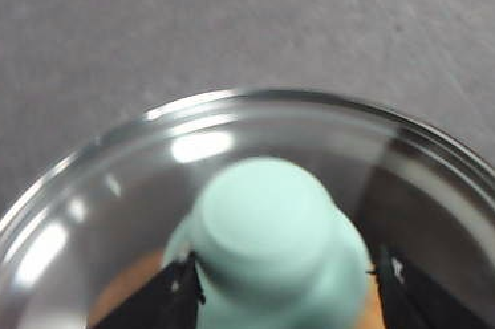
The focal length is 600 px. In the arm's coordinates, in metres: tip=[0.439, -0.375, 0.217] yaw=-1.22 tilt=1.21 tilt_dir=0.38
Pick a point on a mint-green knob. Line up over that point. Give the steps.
Mint-green knob: at (274, 246)
Where the gripper would land: (294, 270)
Gap right in the image ≈ -0.003 m
Gap up in the image ≈ 0.002 m
Image right, in the arm's axes = (cos(yaw), sin(yaw)) = (cos(-1.22), sin(-1.22)) = (0.344, -0.939)
Image up, in the arm's axes = (-sin(yaw), cos(yaw)) = (0.939, 0.344)
Move = gap right · image right + gap up · image up = -0.003 · (0.344, -0.939) + 0.002 · (0.939, 0.344) = (0.001, 0.004) m
New position = tip + move = (0.439, -0.375) + (0.001, 0.004) = (0.440, -0.371) m
Distance to move = √(0.001² + 0.004²) = 0.004 m
Lined up already (within 0.02 m)? 0.004 < 0.02, so yes
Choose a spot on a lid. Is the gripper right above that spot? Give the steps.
Lid: at (122, 191)
Where the gripper would land: (294, 270)
Gap right in the image ≈ -0.059 m
Gap up in the image ≈ 0.061 m
Image right, in the arm's axes = (cos(yaw), sin(yaw)) = (cos(-1.22), sin(-1.22)) = (0.344, -0.939)
Image up, in the arm's axes = (-sin(yaw), cos(yaw)) = (0.939, 0.344)
Move = gap right · image right + gap up · image up = -0.059 · (0.344, -0.939) + 0.061 · (0.939, 0.344) = (0.037, 0.076) m
New position = tip + move = (0.439, -0.375) + (0.037, 0.076) = (0.476, -0.299) m
Distance to move = √(0.037² + 0.076²) = 0.085 m
Lined up (within 0.02 m)? 0.085 ≥ 0.02, so no
